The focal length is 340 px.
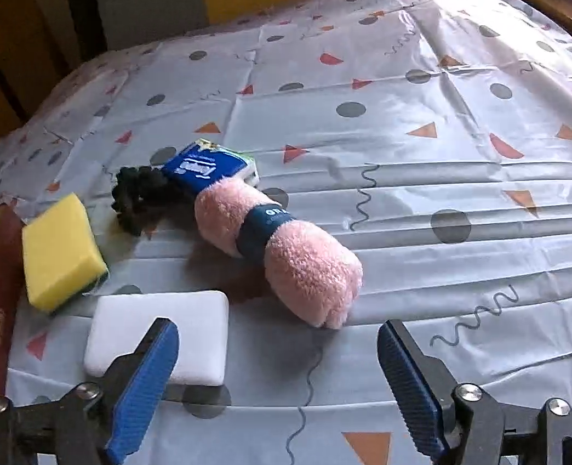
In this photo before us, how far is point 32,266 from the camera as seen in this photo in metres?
0.224

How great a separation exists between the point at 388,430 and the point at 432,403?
10.4cm

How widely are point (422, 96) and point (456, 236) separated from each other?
18.2 cm

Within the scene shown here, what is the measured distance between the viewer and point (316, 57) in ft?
1.368

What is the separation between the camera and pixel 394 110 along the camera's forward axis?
12.33 inches

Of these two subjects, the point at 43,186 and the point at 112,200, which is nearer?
the point at 112,200

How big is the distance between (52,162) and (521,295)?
1.845 ft

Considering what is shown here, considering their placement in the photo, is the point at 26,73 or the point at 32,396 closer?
the point at 32,396

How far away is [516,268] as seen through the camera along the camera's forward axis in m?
0.189

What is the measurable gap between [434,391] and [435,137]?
0.262 m

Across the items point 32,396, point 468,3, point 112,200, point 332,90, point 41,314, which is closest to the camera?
point 32,396

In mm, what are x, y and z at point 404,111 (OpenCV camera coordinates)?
(120, -121, 309)

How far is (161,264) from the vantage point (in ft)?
0.803

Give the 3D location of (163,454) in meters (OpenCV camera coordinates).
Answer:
(-0.070, 0.129, 0.155)

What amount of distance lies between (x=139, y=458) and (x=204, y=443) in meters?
0.044

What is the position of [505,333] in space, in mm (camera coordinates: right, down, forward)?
(133, 60, 166)

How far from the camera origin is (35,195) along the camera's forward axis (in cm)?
35.4

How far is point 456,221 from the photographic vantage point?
0.222 m

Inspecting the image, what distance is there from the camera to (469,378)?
0.513ft

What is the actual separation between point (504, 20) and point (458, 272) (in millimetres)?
443

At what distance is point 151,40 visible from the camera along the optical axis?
82.0cm

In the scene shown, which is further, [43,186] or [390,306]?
[43,186]

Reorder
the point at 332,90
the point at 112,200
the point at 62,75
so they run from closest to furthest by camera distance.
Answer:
the point at 112,200
the point at 332,90
the point at 62,75
